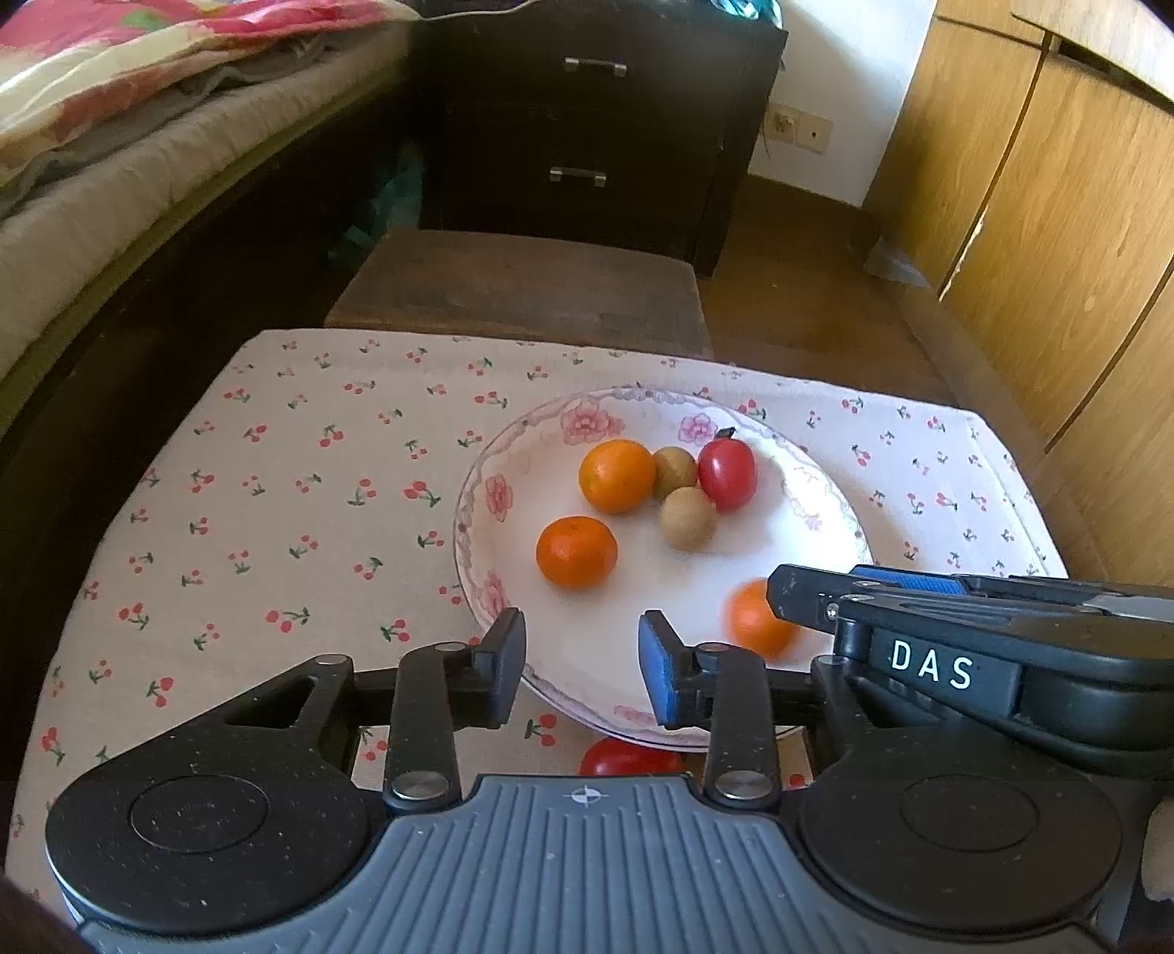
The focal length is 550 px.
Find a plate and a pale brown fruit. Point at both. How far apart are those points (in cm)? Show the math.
Plate: at (523, 481), depth ≈ 25.3 cm
Pale brown fruit: at (687, 514), depth ≈ 24.2 cm
Offset across the image ≈ 7.5 cm
Depth offset = 25.3 - 24.2 = 1.1 cm
Total distance = √(offset across the image² + depth offset²) = √(7.5² + 1.1²) = 7.6 cm
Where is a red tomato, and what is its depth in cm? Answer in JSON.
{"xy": [613, 756], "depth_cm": 17.4}
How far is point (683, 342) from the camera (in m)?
0.38
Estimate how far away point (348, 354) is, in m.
0.33
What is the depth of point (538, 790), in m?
0.06
